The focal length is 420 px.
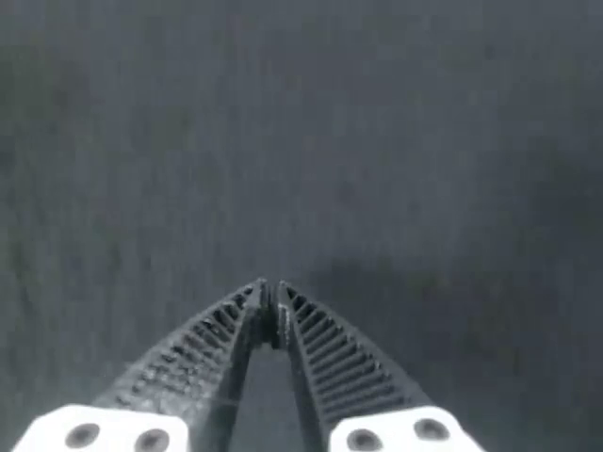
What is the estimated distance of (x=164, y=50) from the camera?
23.0 centimetres

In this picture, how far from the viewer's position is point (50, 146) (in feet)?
0.698

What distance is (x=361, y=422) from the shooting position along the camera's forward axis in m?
0.076

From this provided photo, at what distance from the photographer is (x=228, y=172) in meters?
0.206

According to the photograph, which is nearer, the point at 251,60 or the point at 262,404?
the point at 262,404

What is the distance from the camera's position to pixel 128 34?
234 millimetres

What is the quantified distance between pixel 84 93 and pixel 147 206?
0.247 feet

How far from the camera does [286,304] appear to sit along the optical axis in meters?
0.121

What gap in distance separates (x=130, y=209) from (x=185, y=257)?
0.036 m

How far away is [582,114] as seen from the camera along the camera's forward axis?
21.3 cm

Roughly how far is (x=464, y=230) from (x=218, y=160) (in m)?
0.122

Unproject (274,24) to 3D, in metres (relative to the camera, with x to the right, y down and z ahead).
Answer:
(-0.023, -0.110, 0.234)

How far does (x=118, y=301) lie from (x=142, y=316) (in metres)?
0.013

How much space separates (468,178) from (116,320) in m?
0.173

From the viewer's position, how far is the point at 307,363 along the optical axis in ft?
0.315

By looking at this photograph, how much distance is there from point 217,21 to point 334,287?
161mm

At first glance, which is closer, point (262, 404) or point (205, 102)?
point (262, 404)

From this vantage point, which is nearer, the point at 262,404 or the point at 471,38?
the point at 262,404

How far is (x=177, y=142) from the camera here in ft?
0.695

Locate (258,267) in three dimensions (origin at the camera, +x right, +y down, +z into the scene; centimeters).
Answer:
(-2.6, 1.9, 19.1)

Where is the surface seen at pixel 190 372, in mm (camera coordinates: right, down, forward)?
(-27, 31, 91)
